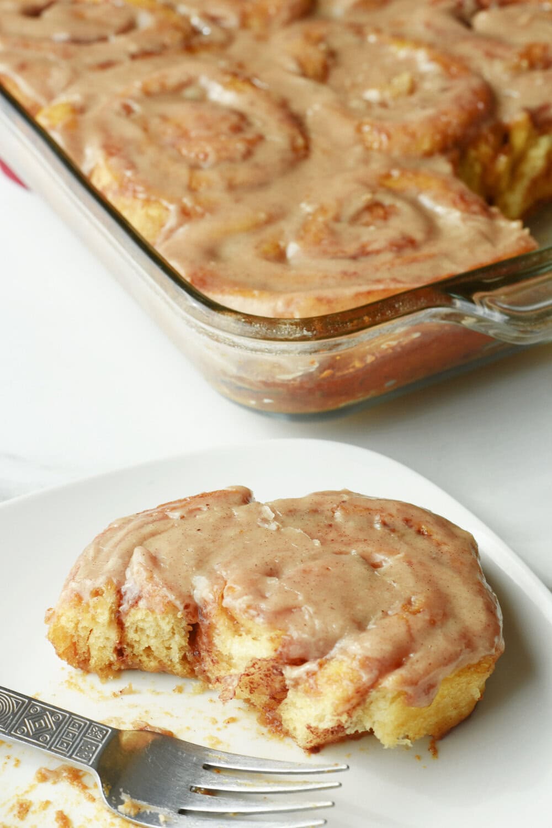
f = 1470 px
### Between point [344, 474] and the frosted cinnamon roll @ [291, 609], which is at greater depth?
point [344, 474]

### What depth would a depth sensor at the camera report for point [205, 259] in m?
about 0.396 metres

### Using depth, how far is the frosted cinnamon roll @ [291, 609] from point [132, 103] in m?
about 0.205 metres

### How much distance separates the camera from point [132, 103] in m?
about 0.452 metres

